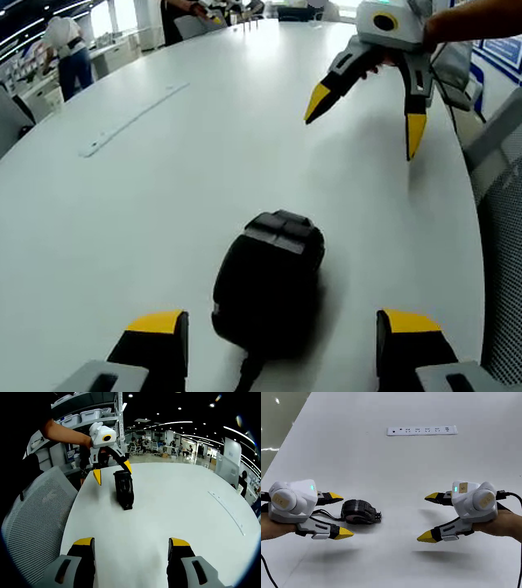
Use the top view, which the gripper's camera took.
Q1. Guess how far the surface at [369, 168] is from the lens. Reply in plain English.
A1. The distance from the camera to the surface at [369, 168] comes out to 28.2 cm.

Q2. Say which is nearer to the lens: the surface at [338, 343] or the surface at [139, 112]. Reply in plain English.
A2. Weighing the surface at [338, 343] against the surface at [139, 112] for camera distance, the nearer is the surface at [338, 343].

Q3. whether the surface at [152, 265] is farther from the viewer than the surface at [188, 29]
A3. Nope

